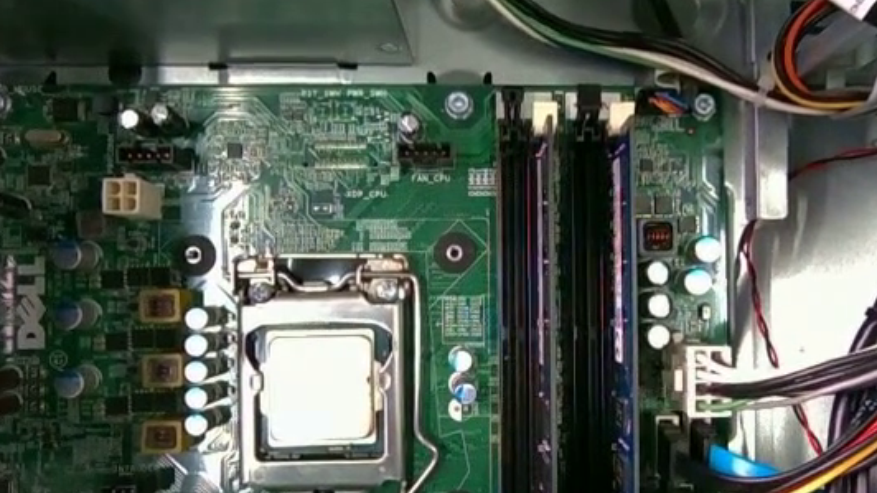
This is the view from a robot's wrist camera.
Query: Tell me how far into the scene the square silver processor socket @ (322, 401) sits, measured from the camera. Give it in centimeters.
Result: Approximately 18.4 centimeters
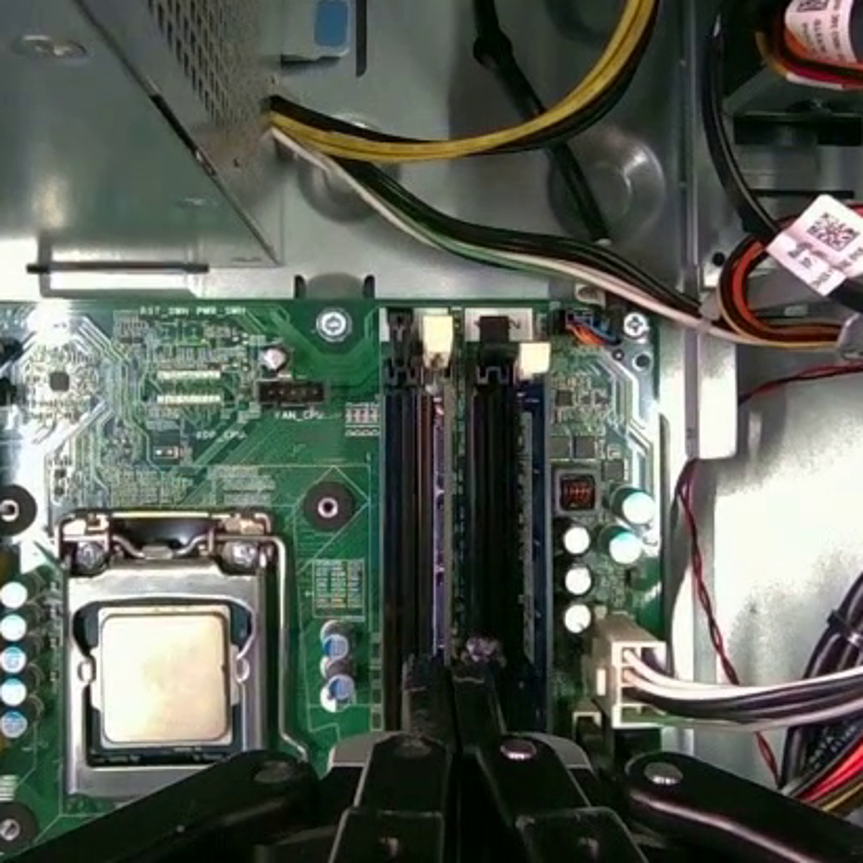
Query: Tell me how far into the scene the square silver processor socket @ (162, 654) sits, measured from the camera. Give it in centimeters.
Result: Approximately 19.1 centimeters
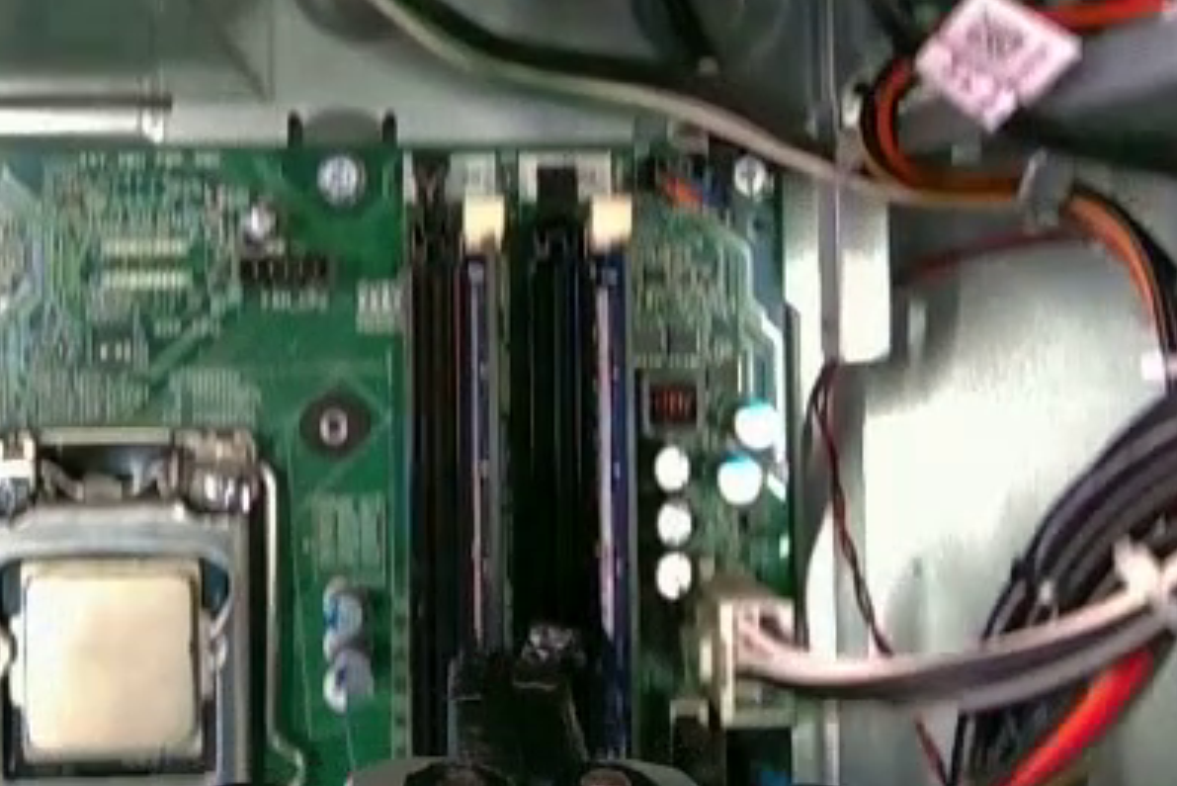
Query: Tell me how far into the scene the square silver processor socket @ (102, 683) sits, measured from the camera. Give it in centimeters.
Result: Approximately 19.8 centimeters
